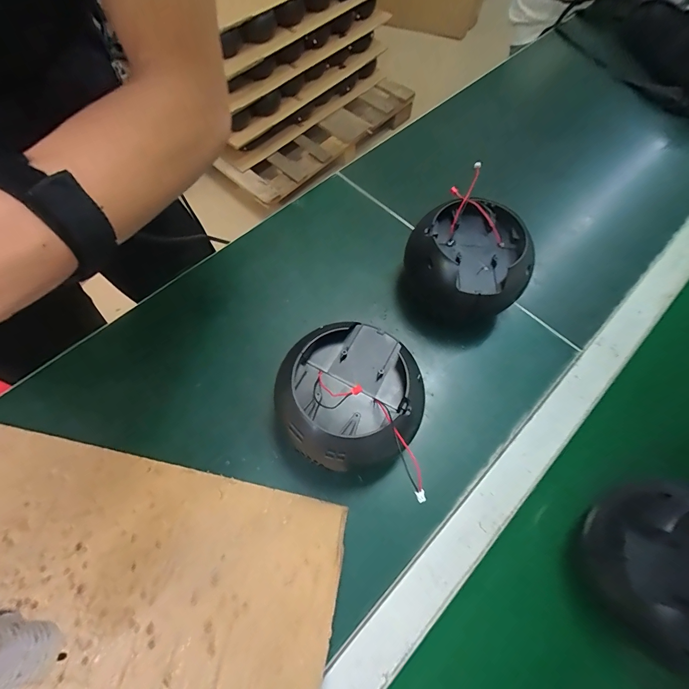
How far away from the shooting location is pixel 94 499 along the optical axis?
0.34m

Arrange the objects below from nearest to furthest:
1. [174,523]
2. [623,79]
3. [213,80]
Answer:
[213,80], [174,523], [623,79]

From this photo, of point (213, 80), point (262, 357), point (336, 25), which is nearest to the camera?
point (213, 80)

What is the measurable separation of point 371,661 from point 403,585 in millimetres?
59

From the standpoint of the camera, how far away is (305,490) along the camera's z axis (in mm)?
346

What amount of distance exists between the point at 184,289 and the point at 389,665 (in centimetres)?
41.8

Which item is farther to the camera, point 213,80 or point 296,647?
point 296,647

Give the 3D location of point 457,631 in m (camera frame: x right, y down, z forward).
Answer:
(0.146, 0.372, 0.473)

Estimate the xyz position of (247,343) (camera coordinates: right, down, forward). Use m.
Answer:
(-0.112, -0.001, 0.424)

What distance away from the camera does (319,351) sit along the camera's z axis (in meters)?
0.33

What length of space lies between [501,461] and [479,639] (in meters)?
0.27

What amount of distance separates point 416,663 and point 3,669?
0.46 metres

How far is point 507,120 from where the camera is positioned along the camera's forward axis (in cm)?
81.8

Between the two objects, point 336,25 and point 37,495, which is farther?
point 336,25

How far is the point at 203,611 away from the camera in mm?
299

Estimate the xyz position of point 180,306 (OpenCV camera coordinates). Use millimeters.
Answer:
(-192, -44, 427)

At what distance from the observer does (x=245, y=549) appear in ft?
1.05

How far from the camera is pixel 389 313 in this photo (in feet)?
1.41

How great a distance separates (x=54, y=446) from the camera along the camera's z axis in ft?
1.17

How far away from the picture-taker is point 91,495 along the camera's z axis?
0.34 metres

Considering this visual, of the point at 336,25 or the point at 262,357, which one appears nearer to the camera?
the point at 262,357

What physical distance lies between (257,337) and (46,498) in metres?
0.25

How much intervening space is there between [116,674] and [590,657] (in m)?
0.47
